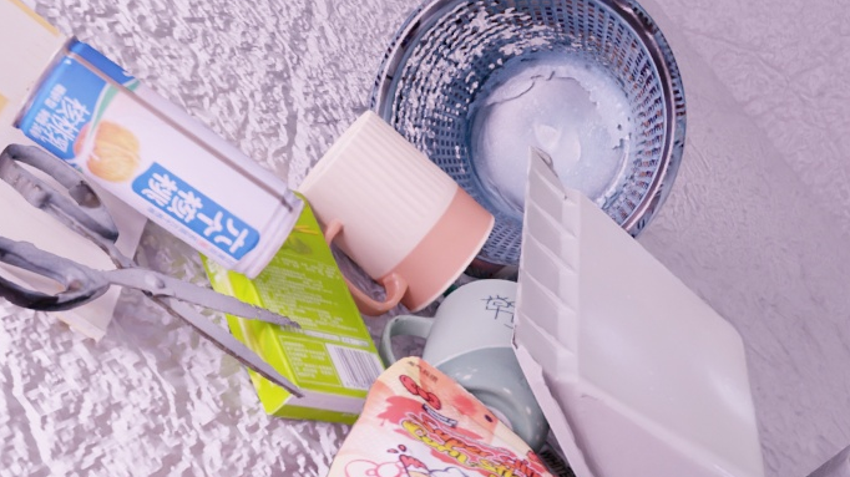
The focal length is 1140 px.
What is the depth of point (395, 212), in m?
0.685
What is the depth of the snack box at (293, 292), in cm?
63.3
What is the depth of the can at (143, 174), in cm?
56.0
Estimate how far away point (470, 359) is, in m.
0.643
